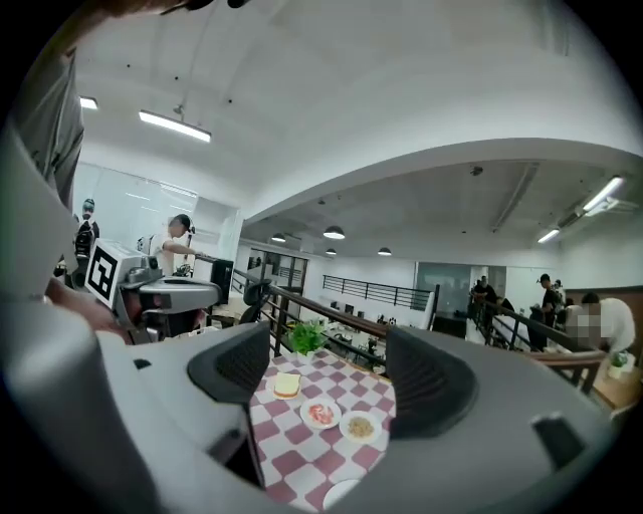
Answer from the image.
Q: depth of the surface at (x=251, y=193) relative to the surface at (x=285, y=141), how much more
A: 0.65 metres.
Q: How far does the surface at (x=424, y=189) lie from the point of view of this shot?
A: 2.96 metres.
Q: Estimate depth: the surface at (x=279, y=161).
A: 2.57 metres.
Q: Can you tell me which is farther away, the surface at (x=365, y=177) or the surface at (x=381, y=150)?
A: The surface at (x=365, y=177).
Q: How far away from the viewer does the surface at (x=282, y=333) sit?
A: 1.70 metres.
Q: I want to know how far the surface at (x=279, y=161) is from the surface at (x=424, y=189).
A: 3.22 metres.
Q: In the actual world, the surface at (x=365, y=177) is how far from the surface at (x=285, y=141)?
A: 2.32 metres.
